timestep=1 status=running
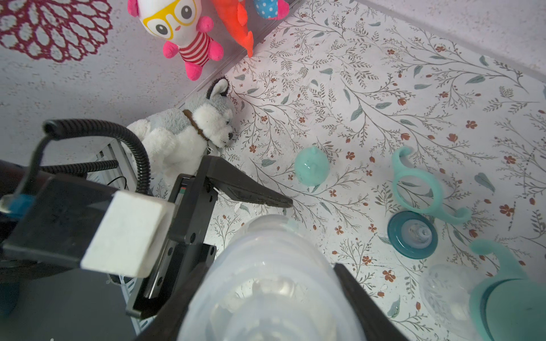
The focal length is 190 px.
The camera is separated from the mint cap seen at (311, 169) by 33.8 cm.
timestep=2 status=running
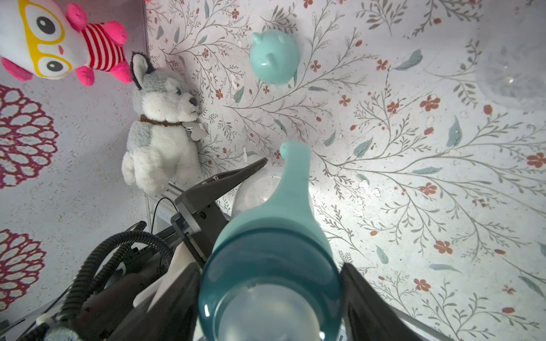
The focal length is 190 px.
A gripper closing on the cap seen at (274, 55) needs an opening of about 7.1 cm.
